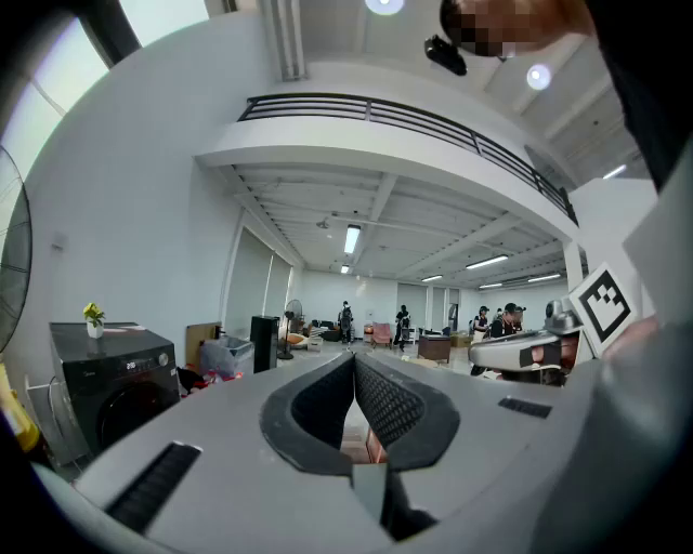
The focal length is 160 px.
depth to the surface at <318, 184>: 1.96 m
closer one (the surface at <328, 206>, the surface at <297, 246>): the surface at <328, 206>
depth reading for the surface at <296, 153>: 1.19 m
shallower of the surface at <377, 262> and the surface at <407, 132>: the surface at <407, 132>
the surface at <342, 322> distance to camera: 5.60 m
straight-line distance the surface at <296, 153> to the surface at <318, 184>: 0.78 m
